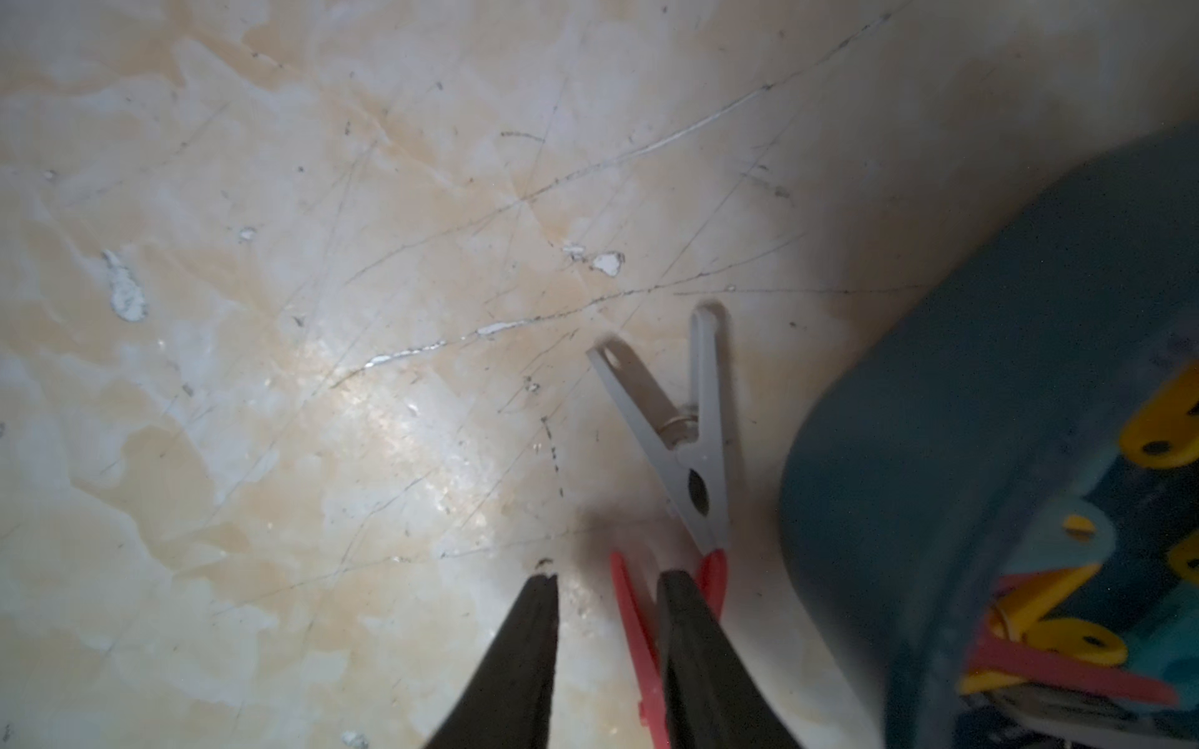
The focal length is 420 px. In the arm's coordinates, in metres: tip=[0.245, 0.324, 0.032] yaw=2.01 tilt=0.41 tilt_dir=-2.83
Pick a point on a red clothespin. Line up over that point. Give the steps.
Red clothespin: at (630, 623)
Going straight down, the gripper lands at: (601, 564)
Offset right in the picture ≈ 0.007 m
Offset up in the picture ≈ -0.010 m
Picture right, in the arm's axes = (cos(yaw), sin(yaw)) = (cos(2.01), sin(2.01)) = (-0.425, 0.905)
Picture up, in the arm's axes = (-sin(yaw), cos(yaw)) = (-0.905, -0.425)
Move = offset right × picture right + offset up × picture up = 0.007 × (-0.425, 0.905) + (-0.010) × (-0.905, -0.425) = (0.006, 0.011) m
New position = tip + move = (0.245, 0.324) + (0.006, 0.011) = (0.251, 0.335) m
Distance to move = √(0.006² + 0.011²) = 0.013 m
Already lined up (within 0.02 m)? 0.013 < 0.02, so yes
